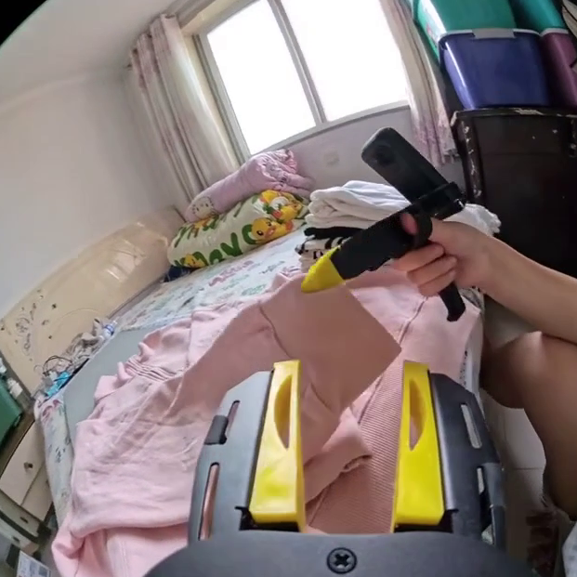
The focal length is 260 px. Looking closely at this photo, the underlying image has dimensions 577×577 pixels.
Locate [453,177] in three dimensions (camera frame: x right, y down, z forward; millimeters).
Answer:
(1005, -793, 1436)

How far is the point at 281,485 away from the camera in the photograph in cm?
5.9

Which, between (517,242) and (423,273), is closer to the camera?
(423,273)

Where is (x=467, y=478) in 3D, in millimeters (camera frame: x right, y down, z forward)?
(49, 52, 47)

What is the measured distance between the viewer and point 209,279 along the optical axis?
1.368 metres

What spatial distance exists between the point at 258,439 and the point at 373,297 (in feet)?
1.146

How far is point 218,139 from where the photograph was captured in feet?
7.375

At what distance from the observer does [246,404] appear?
0.092 m

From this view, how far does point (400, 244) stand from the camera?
0.649 ft

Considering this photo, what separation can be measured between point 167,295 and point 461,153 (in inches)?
76.20

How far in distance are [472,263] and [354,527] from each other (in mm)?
255

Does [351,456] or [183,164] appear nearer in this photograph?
[351,456]

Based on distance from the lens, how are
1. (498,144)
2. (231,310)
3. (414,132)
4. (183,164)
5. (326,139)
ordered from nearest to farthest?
(231,310) < (498,144) < (414,132) < (326,139) < (183,164)

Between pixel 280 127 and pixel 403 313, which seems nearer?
pixel 403 313

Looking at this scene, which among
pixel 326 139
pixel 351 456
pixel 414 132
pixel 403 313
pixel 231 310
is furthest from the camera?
pixel 326 139

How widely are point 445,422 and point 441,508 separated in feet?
0.106

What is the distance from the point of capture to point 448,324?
0.932 ft

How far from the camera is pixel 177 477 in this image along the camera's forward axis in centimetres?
24.4

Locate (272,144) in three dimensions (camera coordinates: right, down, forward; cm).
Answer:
(-19.7, -134.4, 233.4)

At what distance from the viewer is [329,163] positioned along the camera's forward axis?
191.3cm

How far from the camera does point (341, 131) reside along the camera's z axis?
5.769ft

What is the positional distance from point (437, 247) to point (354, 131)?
1.888 metres

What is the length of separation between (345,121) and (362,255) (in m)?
1.967
